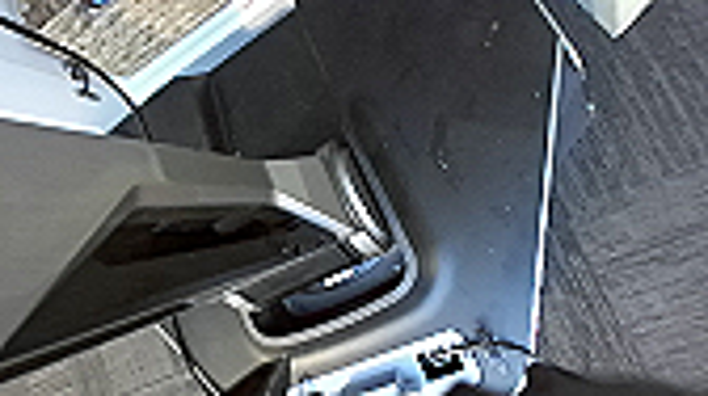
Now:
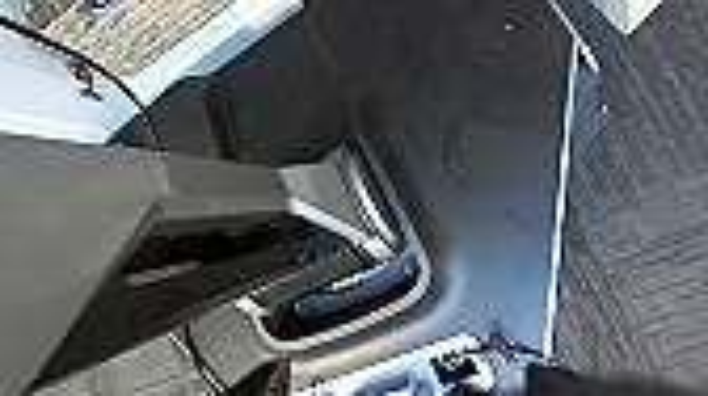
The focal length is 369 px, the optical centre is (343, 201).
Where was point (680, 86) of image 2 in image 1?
[669, 86]
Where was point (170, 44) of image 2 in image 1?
[167, 44]
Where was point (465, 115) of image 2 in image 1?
[453, 113]
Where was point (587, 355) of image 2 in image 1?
[579, 356]
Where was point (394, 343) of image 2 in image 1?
[381, 339]
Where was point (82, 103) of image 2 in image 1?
[78, 102]
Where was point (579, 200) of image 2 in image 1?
[571, 199]
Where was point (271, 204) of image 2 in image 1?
[254, 196]
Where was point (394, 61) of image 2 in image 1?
[383, 59]
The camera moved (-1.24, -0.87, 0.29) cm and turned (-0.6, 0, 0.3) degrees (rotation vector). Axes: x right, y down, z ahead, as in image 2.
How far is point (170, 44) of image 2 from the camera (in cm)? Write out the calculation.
In image 1: (167, 44)
Lens distortion: small
Without the rotation = (167, 44) rotated by (0.6, 0, -0.3) degrees = (165, 40)
Parallax in x = 165 − 170 = -5 px, too small to triangulate
Depth ≈ 75.9 cm
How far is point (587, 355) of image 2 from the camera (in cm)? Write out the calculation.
In image 1: (579, 356)
Lens distortion: small
Without the rotation = (579, 356) rotated by (0.6, 0, -0.3) degrees = (579, 350)
Parallax in x = 579 − 587 = -8 px, too small to triangulate
Depth ≈ 62.4 cm
